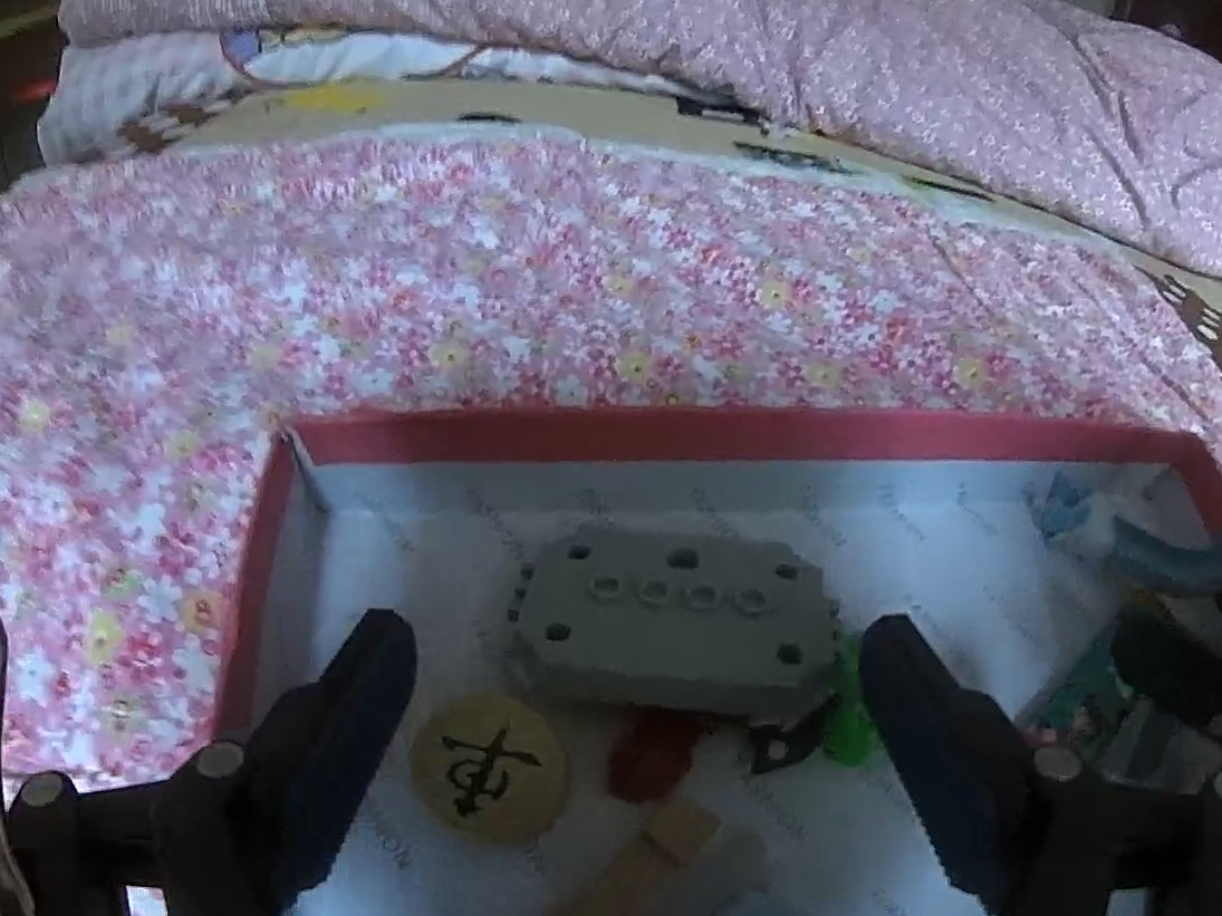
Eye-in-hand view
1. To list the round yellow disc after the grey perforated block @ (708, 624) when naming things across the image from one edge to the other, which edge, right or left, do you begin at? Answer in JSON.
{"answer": "right"}
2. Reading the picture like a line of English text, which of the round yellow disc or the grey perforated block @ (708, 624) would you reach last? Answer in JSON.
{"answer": "the grey perforated block"}
